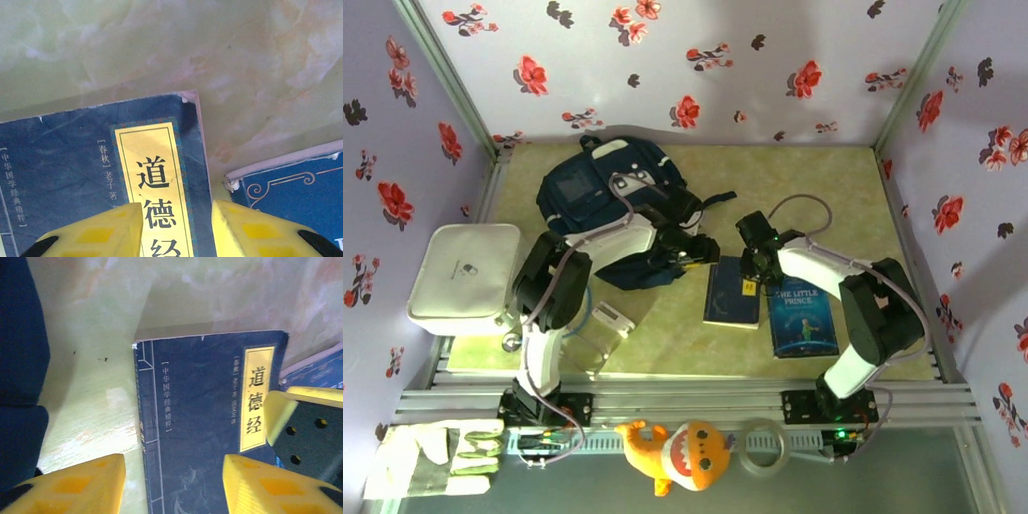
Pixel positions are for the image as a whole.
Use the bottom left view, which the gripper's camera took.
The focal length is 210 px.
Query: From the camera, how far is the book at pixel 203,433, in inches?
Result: approx. 6.3 in
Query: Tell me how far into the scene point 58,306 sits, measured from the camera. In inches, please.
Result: approx. 4.0 in
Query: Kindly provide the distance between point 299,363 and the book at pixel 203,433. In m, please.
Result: approx. 0.143 m
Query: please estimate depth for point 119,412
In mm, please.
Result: approx. 132 mm
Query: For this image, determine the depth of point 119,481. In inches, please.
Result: approx. 3.3 in
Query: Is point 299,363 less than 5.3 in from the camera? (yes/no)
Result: no
